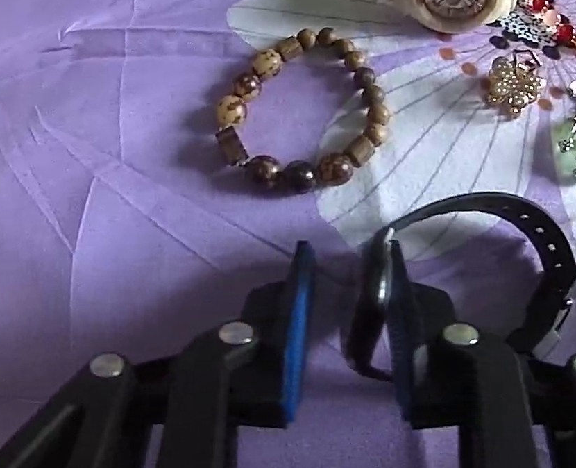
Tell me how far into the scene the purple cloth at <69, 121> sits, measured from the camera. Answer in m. 0.16 m.
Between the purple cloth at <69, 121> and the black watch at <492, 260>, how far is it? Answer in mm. 172 mm.
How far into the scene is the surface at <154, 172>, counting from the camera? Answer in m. 0.15 m.
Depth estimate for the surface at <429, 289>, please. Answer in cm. 10 cm.
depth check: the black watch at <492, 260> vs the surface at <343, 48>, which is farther The surface at <343, 48>.
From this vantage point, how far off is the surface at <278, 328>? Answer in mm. 90 mm.
